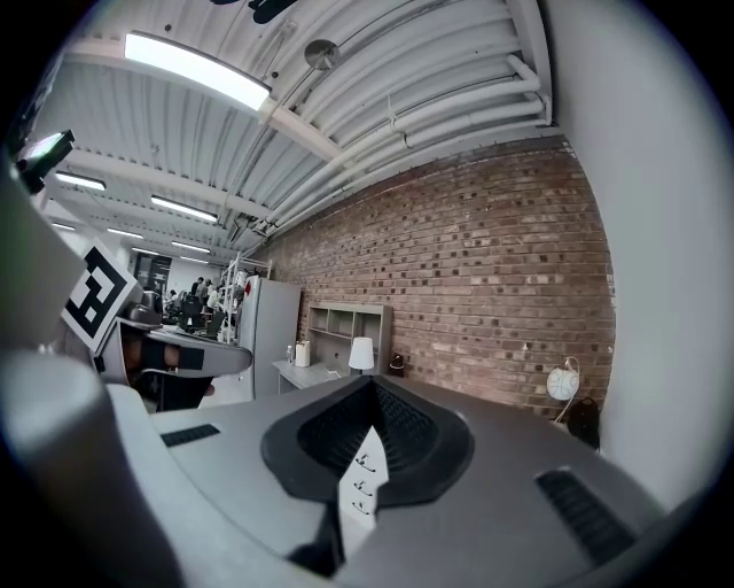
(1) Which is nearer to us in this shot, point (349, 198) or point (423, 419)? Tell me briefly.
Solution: Depth-wise, of point (349, 198) and point (423, 419), the nearer is point (423, 419).
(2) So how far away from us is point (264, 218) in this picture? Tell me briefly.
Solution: Seen from the camera, point (264, 218) lies at a depth of 270 centimeters.
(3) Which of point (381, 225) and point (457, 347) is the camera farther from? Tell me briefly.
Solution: Of point (381, 225) and point (457, 347), the camera is farther from point (381, 225).
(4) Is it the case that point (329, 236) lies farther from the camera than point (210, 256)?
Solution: No.
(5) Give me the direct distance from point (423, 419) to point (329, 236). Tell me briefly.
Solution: A straight line from point (423, 419) to point (329, 236) would be 208 centimeters long.
